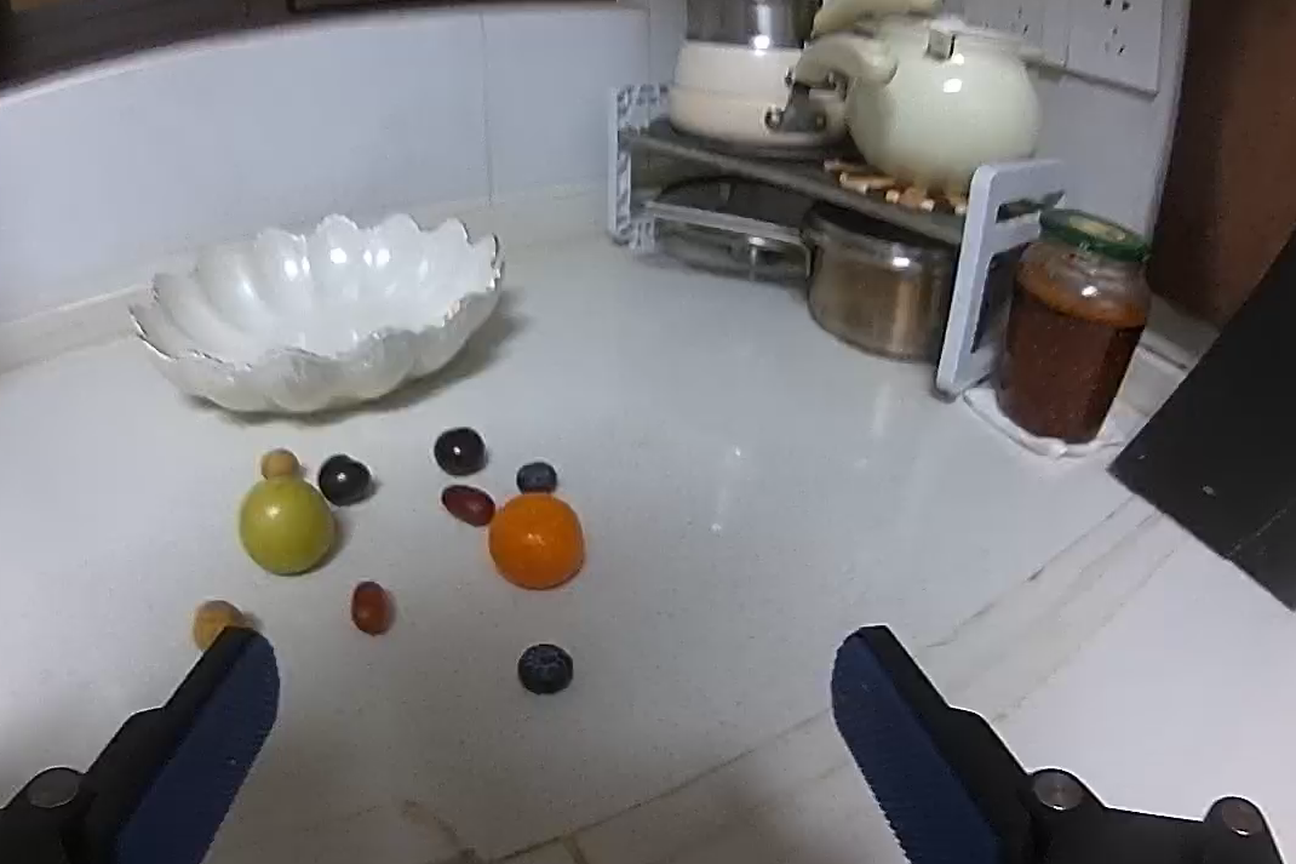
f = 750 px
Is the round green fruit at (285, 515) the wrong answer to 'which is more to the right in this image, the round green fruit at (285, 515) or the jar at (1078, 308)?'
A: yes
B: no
A
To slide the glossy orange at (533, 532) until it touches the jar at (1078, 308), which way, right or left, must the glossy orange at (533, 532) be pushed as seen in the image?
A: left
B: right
B
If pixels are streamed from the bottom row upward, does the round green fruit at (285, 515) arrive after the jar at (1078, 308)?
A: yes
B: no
B
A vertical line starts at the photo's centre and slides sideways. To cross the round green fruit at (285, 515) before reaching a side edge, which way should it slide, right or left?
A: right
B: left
B
